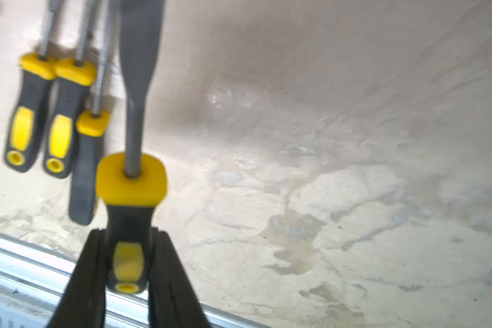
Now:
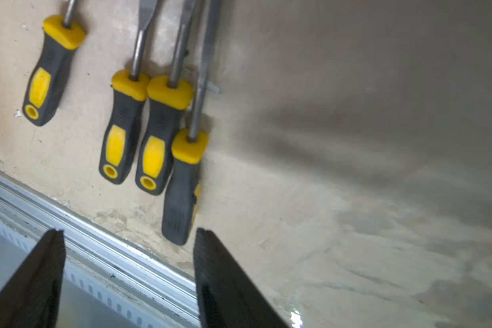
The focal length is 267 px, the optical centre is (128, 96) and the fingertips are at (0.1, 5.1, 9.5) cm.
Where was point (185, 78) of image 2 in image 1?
[89, 59]
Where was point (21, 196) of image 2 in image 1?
out of view
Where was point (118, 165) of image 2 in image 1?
[24, 150]
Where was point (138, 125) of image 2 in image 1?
[45, 108]
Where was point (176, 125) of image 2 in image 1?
[81, 104]
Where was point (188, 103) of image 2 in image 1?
[93, 80]
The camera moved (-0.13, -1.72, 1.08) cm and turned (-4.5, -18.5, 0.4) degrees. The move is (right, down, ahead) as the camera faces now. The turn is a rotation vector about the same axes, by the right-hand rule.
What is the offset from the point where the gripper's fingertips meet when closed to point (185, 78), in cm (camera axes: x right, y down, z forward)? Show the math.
In image 1: (89, 59)
Lens distortion: small
Without the rotation = (89, 59) rotated by (4.5, 18.5, -0.4) degrees = (176, 37)
Parallax in y = 37 - 78 = -41 px
Pixels from centre = 37 - 96 = -59 px
Depth = (focal length · move down - pixels from centre · move ahead) / parallax = (267 · (-1.72) - (-59) · 1.08) / (-41) = (-459.24 - (-63.72)) / (-41) = -395.52 / (-41) = 9.6 cm
Right of the camera = (x - centre x) · depth / focal length = (185 - 128) · 9.6 / 267 = 2.0 cm
Down from the camera = (y - centre y) · depth / focal length = (78 - 96) · 9.6 / 267 = -0.6 cm
From the fingertips = (right, down, depth) - fingertips = (2.0, -0.6, 9.6) - (0.1, 5.1, 9.5) = (1.9, -5.7, 0.1) cm
Between the fingers? no
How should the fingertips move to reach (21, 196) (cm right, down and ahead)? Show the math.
In image 1: out of view, so can't triangulate
Estimated depth ≈ 25.0 cm
Right of the camera ≈ -10.1 cm
Down from the camera ≈ 8.7 cm
From the fingertips = (right, down, depth) - fingertips = (-10.1, 8.7, 25.0) - (0.1, 5.1, 9.5) = (-10.2, 3.6, 15.5) cm
Between the fingers? no
